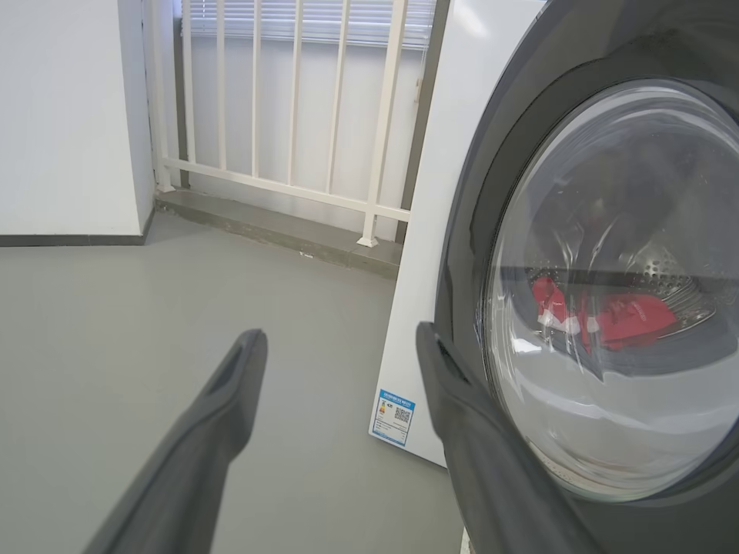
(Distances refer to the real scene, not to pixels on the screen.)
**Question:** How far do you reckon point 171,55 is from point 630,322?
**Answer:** I get 163.8 centimetres.

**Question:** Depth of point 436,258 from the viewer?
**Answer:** Maybe 52.5 centimetres.

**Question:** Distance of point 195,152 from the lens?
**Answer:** Maybe 148.6 centimetres.

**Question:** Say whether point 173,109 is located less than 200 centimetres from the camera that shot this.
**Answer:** Yes

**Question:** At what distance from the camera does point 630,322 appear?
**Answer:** Approximately 51.3 centimetres.

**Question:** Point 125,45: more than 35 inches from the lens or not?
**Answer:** Yes

